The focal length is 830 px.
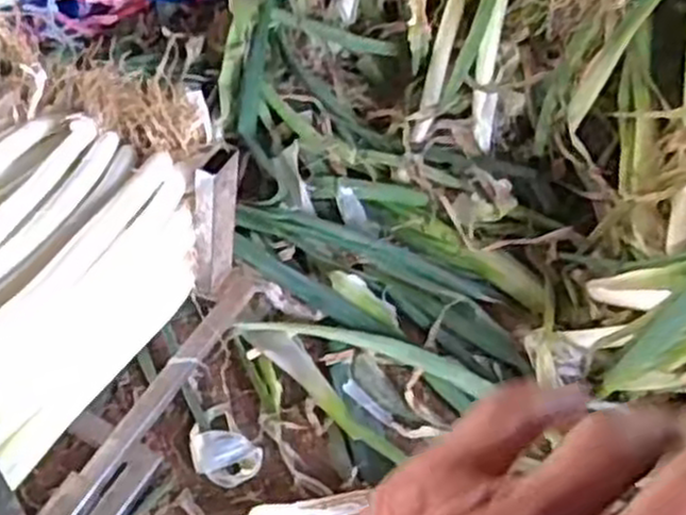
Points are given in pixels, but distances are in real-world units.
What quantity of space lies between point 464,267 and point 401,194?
0.405 ft

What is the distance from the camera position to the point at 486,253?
3.486 ft

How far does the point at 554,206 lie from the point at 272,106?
39.3 cm

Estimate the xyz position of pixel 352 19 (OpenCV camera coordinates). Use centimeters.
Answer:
(1.2, -33.8, 118.2)

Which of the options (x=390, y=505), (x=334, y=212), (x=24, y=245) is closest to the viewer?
(x=390, y=505)

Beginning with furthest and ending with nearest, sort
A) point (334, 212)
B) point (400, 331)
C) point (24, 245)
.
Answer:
point (334, 212)
point (400, 331)
point (24, 245)

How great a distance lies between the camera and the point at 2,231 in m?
0.626

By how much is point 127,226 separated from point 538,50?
2.067 feet

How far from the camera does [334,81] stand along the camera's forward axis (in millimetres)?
1158

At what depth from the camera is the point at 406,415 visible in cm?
93.2

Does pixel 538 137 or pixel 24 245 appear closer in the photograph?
pixel 24 245

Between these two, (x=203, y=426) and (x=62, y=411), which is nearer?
(x=62, y=411)

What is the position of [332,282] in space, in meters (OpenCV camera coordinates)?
(-0.014, 0.029, 0.994)

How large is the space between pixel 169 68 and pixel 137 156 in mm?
458

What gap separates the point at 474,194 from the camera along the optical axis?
1.096m

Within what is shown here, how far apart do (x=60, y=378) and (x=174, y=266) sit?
0.496 feet

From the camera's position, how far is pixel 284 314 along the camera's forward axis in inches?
38.06

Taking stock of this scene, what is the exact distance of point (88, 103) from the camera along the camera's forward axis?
0.718 metres

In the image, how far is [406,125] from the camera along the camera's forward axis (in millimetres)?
1100

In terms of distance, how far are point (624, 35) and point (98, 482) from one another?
692mm

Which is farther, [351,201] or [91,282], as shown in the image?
[351,201]

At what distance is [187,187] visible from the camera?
0.715 m

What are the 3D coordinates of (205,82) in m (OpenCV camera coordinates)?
(-0.191, -0.243, 1.135)
